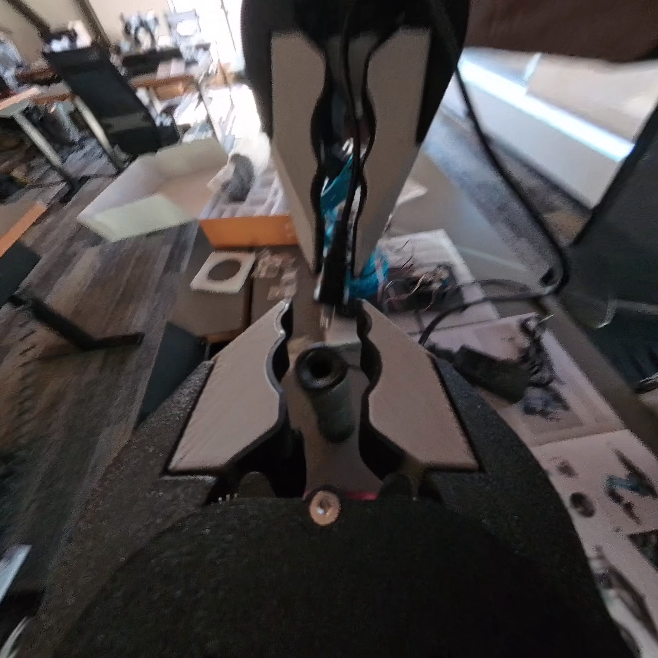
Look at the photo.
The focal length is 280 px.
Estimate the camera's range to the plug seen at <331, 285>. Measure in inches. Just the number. 5.5
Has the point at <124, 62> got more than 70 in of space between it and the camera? Yep
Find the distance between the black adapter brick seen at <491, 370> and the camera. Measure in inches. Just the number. 16.2
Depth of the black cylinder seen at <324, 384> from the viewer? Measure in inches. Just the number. 10.6
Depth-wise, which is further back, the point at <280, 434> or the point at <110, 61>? point at <110, 61>
